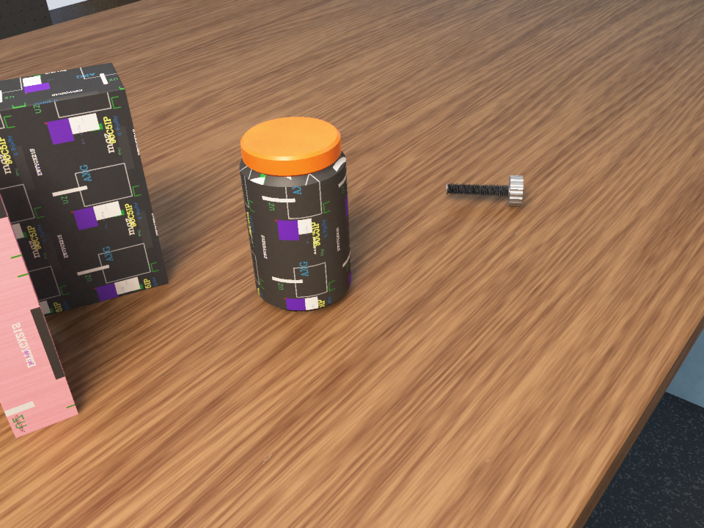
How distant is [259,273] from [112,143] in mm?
139

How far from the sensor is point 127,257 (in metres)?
0.552

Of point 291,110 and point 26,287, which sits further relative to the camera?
point 291,110

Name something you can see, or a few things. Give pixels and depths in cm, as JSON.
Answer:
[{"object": "box", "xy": [77, 188], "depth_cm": 50.8}]

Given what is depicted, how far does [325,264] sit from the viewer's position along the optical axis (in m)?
0.519

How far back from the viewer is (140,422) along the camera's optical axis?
1.495 ft

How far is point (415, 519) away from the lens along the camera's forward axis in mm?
389

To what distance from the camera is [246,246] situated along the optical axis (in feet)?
2.040

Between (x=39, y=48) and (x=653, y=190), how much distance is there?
0.930m

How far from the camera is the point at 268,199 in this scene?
48.5 cm

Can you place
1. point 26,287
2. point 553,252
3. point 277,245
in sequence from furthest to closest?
point 553,252
point 277,245
point 26,287

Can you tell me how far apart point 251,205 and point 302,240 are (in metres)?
0.043

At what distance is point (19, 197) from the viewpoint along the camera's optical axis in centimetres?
49.5

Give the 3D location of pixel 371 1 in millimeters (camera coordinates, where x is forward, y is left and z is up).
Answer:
(1277, -35, 470)

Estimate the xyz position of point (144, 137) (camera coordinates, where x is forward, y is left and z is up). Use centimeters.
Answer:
(82.2, 23.9, 14.6)

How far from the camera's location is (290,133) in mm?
498

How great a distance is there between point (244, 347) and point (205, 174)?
0.929ft

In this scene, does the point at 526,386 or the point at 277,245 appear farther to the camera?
the point at 277,245
